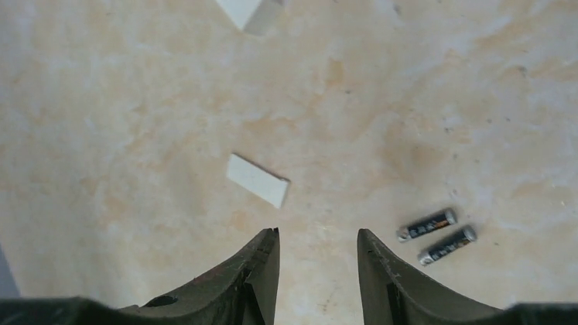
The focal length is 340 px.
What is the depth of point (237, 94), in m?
0.280
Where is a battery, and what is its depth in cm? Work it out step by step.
Location: (463, 237)
Opposite edges: (418, 261), (474, 231)
Size in the image = sqrt((474 - 418)**2 + (261 - 231)**2) = 64 px
Physical size ~ 4.4 cm
Distance from the camera = focal length * physical size / size in the image = 340 * 4.4 / 64 = 23.4 cm
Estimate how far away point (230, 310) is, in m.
0.072
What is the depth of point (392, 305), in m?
0.073
